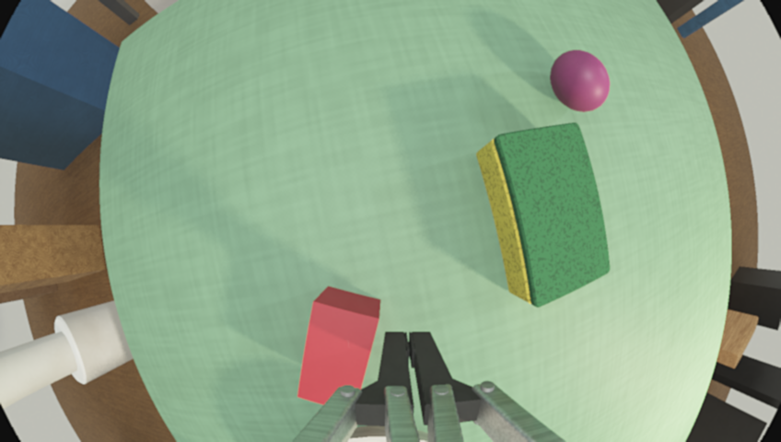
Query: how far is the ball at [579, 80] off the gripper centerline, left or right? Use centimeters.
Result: 10.3 cm right, more or less.
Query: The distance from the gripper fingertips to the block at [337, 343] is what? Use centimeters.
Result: Around 3.4 cm to the block at [337, 343].
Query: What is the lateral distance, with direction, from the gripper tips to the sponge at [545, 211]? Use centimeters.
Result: 6.6 cm right, more or less.
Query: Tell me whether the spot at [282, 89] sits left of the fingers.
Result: Yes
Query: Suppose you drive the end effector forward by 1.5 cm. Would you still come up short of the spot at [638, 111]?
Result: Yes
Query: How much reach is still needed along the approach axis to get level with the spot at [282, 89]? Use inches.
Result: About 1.1 in.
